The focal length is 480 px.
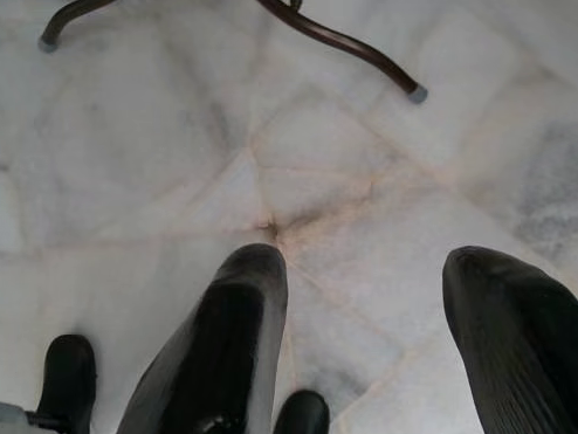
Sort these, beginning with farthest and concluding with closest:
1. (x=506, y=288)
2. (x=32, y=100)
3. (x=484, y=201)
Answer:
1. (x=32, y=100)
2. (x=484, y=201)
3. (x=506, y=288)

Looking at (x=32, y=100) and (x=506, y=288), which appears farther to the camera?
(x=32, y=100)

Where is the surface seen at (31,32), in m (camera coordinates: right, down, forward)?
(-0.467, -0.334, 0.874)

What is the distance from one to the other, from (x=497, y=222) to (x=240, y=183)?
1.269 ft

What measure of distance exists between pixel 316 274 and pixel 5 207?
50.5 cm

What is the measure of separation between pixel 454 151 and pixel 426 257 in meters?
0.173

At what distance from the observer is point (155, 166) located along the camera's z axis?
752 millimetres

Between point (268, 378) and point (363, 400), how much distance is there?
0.602 m

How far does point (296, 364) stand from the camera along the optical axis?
64.6 centimetres

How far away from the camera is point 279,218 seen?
2.331 ft

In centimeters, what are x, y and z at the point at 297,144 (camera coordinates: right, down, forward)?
(1.4, -11.1, 74.0)

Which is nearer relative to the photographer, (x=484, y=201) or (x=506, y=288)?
(x=506, y=288)

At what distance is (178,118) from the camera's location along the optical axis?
77.3cm

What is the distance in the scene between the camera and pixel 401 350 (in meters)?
0.639

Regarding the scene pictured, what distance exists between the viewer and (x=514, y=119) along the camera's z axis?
73.4 cm

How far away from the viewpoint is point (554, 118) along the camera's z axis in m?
0.733

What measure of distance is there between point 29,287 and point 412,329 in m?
0.570

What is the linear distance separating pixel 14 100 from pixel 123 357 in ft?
1.604

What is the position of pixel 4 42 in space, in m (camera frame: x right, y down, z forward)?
(-0.515, -0.314, 0.873)

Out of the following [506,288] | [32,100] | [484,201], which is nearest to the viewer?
[506,288]

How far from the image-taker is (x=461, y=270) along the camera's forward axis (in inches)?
3.57

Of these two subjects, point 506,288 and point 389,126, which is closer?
point 506,288

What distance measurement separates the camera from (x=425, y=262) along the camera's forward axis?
2.212ft
